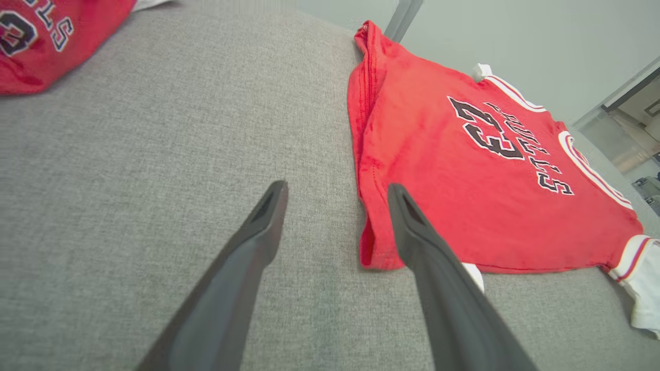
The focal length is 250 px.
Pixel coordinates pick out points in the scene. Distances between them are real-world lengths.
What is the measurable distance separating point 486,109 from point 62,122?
41.2cm

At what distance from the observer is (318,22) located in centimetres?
32.5

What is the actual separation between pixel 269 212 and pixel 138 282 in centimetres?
7.2

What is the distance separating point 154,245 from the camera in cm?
11.4

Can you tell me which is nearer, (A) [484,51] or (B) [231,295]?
(B) [231,295]

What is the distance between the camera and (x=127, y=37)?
17.8 cm

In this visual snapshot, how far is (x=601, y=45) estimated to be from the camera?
0.755 m

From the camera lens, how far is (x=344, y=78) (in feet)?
0.813

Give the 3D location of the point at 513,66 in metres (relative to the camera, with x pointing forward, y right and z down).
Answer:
(0.796, 0.602, -0.366)

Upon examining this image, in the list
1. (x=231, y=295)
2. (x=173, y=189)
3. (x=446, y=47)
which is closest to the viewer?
(x=231, y=295)

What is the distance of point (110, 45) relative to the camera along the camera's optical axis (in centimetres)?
16.8

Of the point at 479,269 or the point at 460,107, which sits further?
the point at 460,107

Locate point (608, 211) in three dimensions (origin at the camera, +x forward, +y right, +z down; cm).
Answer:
(28.6, 33.8, 3.9)

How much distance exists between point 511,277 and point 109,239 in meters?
0.248

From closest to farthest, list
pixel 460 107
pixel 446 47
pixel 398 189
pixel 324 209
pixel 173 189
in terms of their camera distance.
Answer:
pixel 398 189 → pixel 173 189 → pixel 324 209 → pixel 460 107 → pixel 446 47

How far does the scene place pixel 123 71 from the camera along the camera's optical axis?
15.9 cm

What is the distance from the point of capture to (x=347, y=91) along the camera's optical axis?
0.769 feet

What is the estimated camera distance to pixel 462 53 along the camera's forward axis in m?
0.747

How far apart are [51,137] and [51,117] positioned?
0.048 feet

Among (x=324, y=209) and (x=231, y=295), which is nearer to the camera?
(x=231, y=295)

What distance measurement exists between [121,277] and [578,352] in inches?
11.70

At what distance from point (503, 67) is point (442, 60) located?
0.732 feet

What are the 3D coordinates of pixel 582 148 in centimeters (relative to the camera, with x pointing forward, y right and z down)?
(45.4, 47.9, -5.6)
